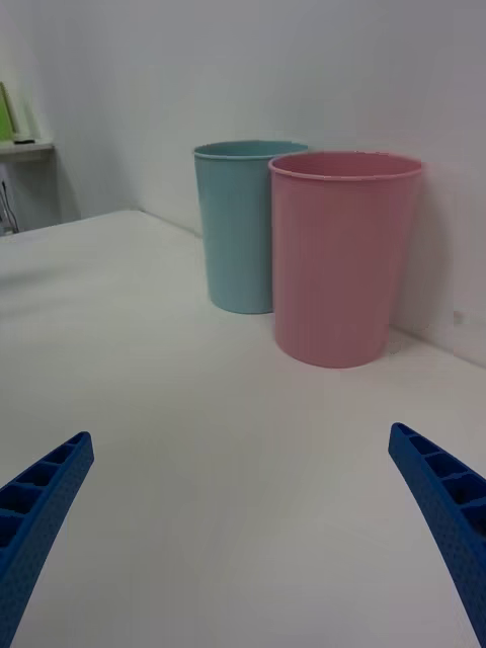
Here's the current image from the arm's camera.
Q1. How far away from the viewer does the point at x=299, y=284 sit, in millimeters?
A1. Its depth is about 445 millimeters.

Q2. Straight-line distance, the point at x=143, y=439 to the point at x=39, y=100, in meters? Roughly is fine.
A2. Just about 1.62 meters.

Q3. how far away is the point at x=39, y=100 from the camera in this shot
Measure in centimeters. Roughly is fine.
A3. About 150 centimeters from the camera.

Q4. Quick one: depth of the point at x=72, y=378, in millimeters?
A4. Estimated at 478 millimeters.

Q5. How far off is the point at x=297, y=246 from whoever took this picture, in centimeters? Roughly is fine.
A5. Depth: 42 centimeters.

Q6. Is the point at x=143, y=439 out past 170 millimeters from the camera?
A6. Yes.

